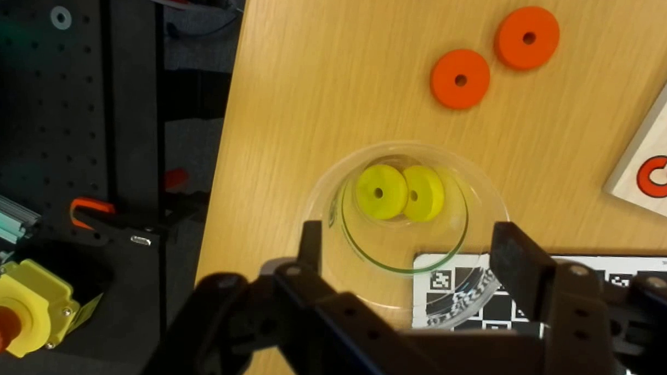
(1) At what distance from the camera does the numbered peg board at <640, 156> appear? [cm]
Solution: 25.1 cm
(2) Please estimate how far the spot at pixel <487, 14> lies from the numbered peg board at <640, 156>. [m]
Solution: 0.130 m
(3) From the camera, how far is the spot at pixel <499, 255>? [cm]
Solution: 15.6 cm
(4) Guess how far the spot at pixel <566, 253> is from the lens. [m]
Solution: 0.282 m
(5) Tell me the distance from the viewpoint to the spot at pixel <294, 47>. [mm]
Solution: 272 mm
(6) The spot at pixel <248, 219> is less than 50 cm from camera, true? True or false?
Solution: true
